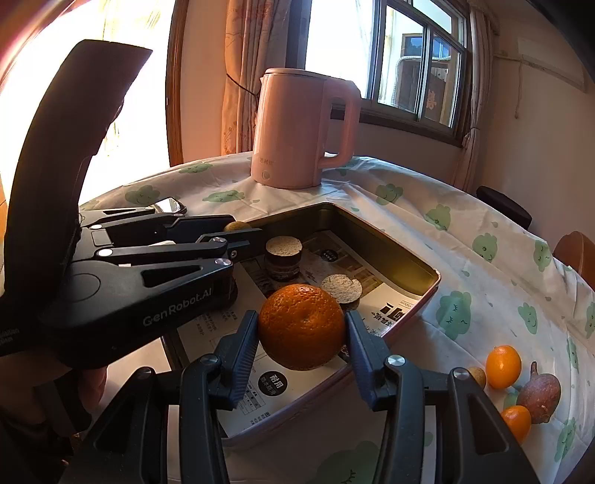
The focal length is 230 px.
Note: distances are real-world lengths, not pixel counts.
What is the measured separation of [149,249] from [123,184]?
1.197 ft

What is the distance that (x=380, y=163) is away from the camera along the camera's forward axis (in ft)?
1.305

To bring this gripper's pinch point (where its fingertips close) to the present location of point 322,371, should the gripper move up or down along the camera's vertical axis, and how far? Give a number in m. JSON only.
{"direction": "down", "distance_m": 0.041}

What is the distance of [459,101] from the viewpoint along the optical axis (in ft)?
4.425

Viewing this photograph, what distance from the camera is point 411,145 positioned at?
1387 millimetres

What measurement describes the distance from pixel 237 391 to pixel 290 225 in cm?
18.4

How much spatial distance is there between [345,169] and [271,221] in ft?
0.889

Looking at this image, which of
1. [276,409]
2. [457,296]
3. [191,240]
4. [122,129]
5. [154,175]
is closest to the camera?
[276,409]

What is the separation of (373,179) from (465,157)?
6.673ft

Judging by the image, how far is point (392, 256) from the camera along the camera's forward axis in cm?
20.3

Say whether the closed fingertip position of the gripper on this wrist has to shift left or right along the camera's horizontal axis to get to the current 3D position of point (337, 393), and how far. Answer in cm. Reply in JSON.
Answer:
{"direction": "right", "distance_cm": 2.3}

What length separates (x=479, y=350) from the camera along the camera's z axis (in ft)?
0.489

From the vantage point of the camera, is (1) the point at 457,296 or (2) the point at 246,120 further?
(2) the point at 246,120

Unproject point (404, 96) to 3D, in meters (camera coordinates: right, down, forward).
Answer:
(0.774, -1.180, 1.249)

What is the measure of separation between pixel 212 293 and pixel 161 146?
1080mm

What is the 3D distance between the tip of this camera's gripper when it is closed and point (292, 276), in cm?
8.0

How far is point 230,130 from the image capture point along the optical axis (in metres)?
0.824

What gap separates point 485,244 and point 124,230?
1.392 feet

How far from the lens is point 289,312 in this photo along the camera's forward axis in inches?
4.12

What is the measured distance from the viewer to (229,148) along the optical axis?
868mm

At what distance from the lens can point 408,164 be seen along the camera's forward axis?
1.480m

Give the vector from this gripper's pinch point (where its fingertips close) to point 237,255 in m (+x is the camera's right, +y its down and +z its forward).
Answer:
(-0.038, -0.037, 0.002)

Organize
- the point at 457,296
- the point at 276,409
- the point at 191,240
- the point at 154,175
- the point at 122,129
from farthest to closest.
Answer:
the point at 122,129
the point at 154,175
the point at 457,296
the point at 191,240
the point at 276,409

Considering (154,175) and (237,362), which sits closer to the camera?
(237,362)

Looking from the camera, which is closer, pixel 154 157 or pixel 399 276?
pixel 399 276

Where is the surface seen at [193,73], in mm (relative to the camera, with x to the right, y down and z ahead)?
(-451, -772, 653)

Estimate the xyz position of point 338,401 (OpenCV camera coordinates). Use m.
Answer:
(0.025, 0.094, 0.125)
